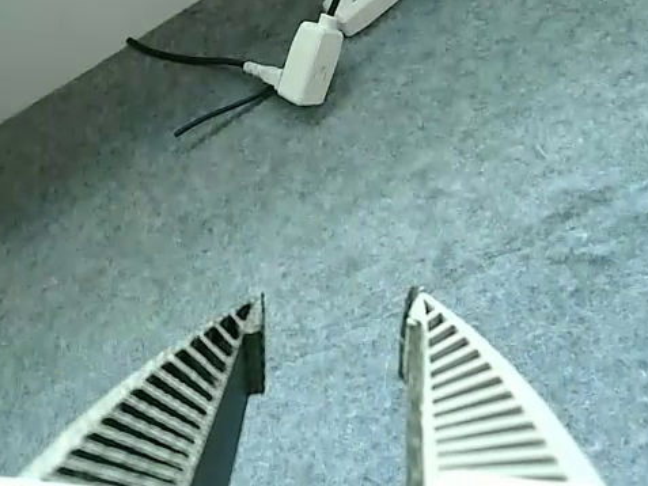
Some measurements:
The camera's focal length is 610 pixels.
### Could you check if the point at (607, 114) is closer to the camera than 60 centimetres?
Yep.

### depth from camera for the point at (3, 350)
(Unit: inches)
17.1 inches, roughly.

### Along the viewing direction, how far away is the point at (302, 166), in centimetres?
Depth: 39.7 centimetres.

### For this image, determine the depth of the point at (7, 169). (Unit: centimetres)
It's 51.0 centimetres away.

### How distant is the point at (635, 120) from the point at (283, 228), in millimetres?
206 millimetres

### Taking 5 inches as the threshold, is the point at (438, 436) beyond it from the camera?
Nope.

